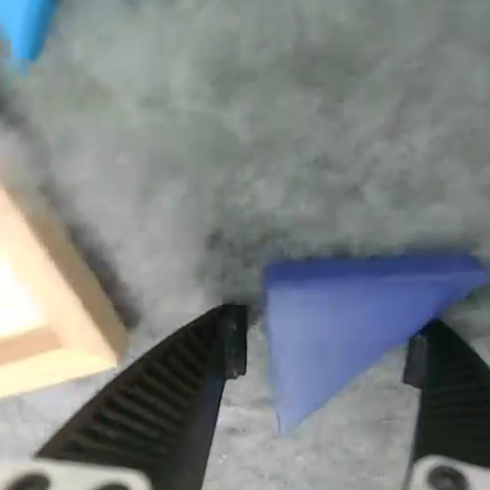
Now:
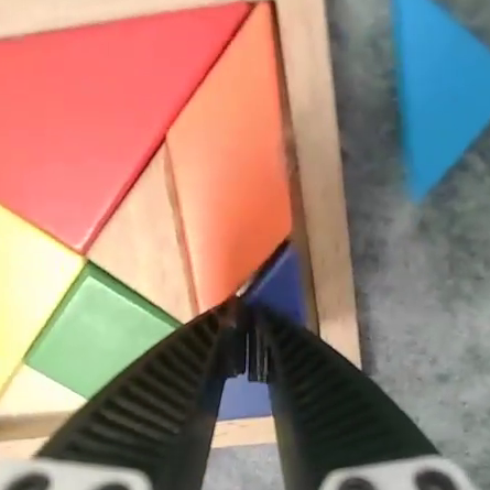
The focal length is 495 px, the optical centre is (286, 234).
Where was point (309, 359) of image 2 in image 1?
on the gripper
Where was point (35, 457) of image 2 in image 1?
on the gripper
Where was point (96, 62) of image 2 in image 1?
out of view
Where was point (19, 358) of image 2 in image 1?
out of view
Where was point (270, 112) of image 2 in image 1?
out of view
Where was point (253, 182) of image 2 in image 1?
out of view
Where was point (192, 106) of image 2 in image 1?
out of view
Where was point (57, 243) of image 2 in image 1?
out of view
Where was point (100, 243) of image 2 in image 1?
out of view
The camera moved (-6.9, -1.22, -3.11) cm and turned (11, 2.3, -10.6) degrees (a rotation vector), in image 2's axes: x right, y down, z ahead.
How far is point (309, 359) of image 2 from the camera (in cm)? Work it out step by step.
In image 1: it moves with the camera, so can't triangulate
Estimated depth ≈ 10.3 cm
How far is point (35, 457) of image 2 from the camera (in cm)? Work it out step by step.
In image 1: it moves with the camera, so can't triangulate
Estimated depth ≈ 7.5 cm
